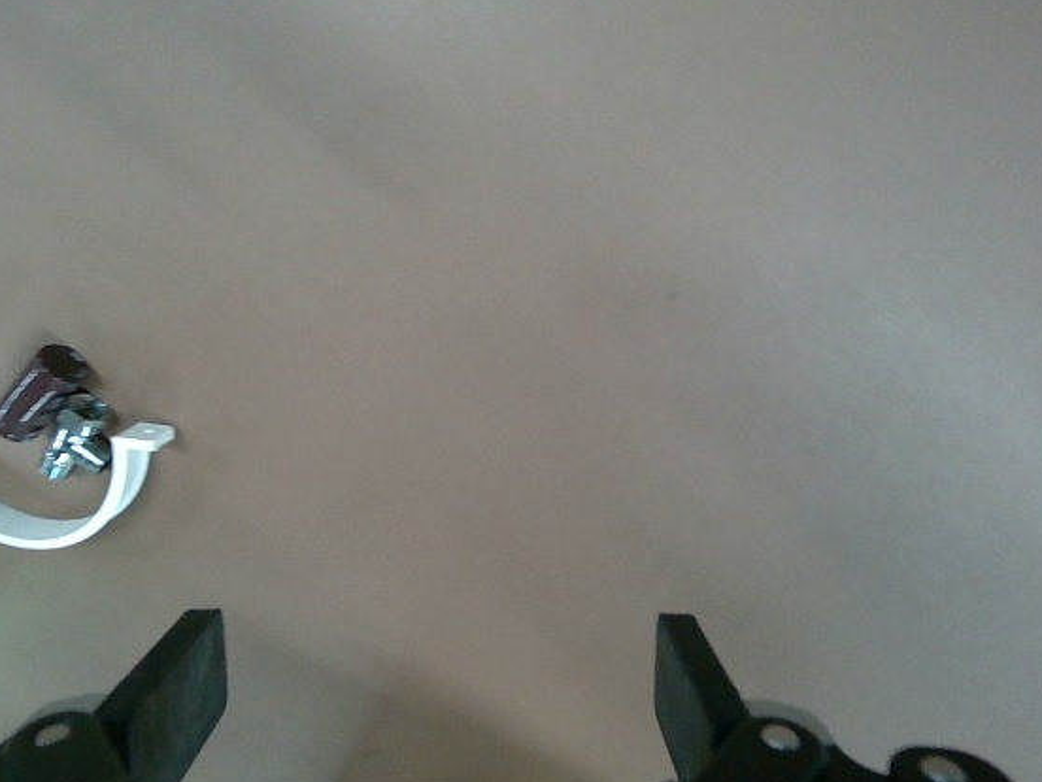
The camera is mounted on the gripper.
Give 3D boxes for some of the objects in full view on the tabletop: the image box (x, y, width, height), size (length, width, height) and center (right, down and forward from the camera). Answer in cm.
- silver metal connector: [40, 393, 73, 89]; [6.0, 3.7, 1.9]; [-26.9, 3.2, 44.0] cm

